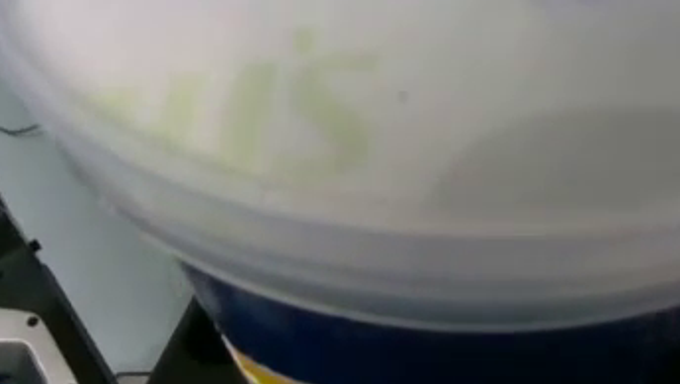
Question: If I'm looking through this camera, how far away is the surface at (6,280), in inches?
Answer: 18.2 in

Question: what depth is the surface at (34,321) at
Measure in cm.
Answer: 44.2 cm

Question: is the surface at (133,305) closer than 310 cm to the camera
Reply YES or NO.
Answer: YES

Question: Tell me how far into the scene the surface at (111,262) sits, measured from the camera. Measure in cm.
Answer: 131.9 cm

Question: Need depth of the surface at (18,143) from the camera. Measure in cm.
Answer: 147.9 cm

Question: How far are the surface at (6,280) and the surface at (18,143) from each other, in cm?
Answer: 114.1 cm

